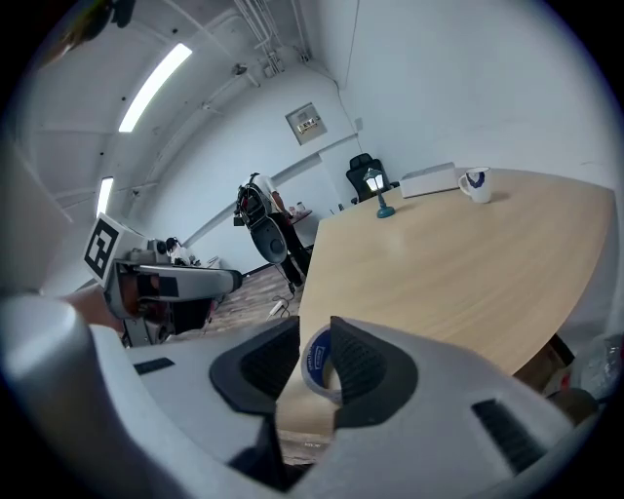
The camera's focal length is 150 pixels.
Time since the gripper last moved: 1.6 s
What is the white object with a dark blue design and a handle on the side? A mug.
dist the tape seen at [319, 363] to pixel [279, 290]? 1.92 meters
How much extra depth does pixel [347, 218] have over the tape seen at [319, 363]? 0.59 meters
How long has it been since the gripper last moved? 1.6 seconds.
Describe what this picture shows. A gripper with black fingers is at a roll of tape by a light wooden table holding a mug, a small lamp and a white box, with other robotic equipment in the room behind.
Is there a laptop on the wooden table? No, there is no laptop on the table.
